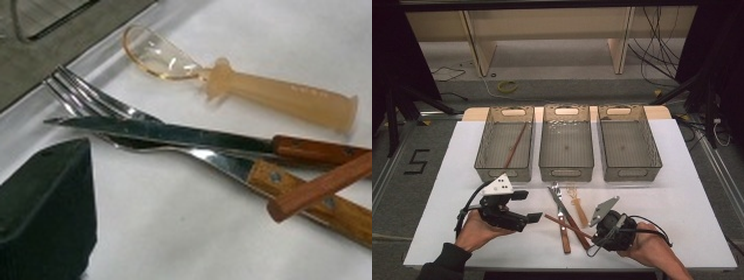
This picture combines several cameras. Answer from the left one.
(1) depth of the surface at [162, 200]
Solution: Close to 20.3 cm.
(2) The surface at [278, 251] is less than 40 cm from camera, true? Yes or no?
Solution: yes
(3) Let me know the depth of the fork at [265, 185].
Solution: The fork at [265, 185] sits about 20.1 cm away.
(4) Along the viewing direction, how far away is the knife at [234, 140]?
Solution: Looks like 21.6 cm.
